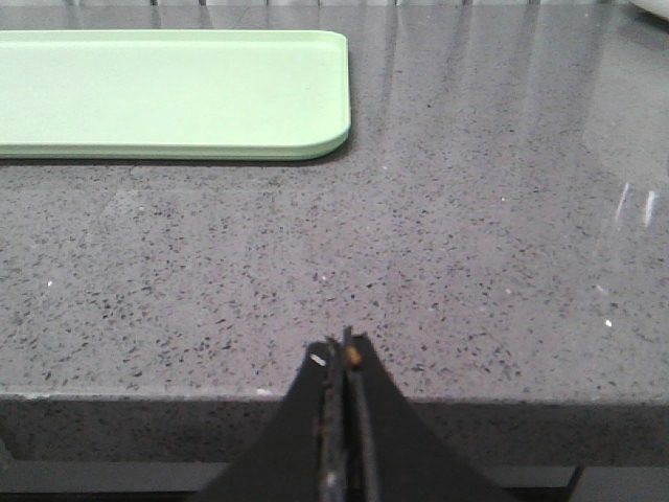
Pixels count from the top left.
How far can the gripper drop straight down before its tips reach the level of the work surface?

4.9 cm

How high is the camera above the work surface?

14.2 cm

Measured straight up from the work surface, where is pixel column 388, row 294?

0.0 cm

